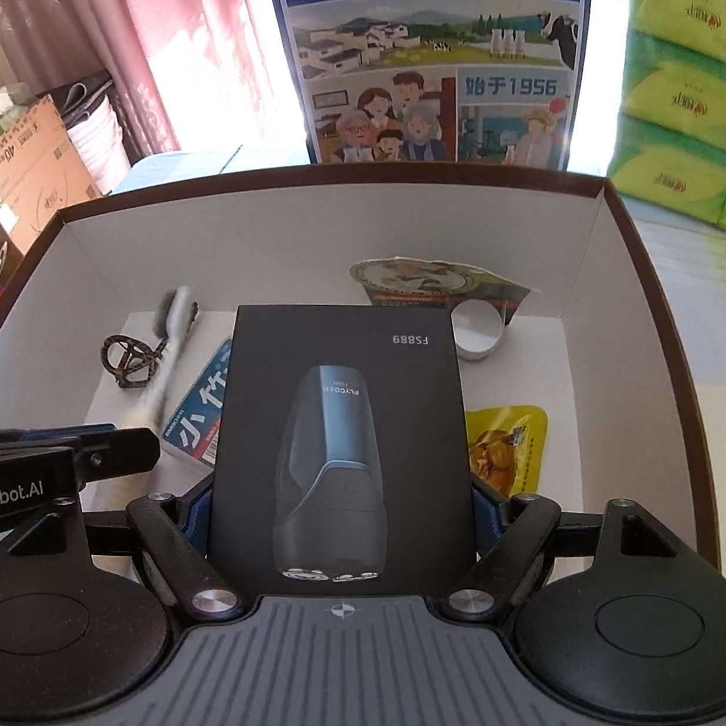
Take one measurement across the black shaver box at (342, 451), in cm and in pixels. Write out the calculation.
Actual span: about 6.9 cm
Opposite edges: (217, 451), (465, 451)
Span in the image = 465 - 217 = 248 px
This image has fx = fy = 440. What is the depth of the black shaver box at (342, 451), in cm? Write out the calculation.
Distance = focal length * actual span / span in the image = 440 * 6.9 / 248 = 12.2 cm
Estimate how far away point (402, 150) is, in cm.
31.1
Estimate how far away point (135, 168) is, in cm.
48.5
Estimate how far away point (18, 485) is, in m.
0.086
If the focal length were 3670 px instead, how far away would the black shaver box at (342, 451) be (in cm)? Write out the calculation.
Distance = focal length * actual span / span in the image = 3670 * 6.9 / 248 = 102.1 cm
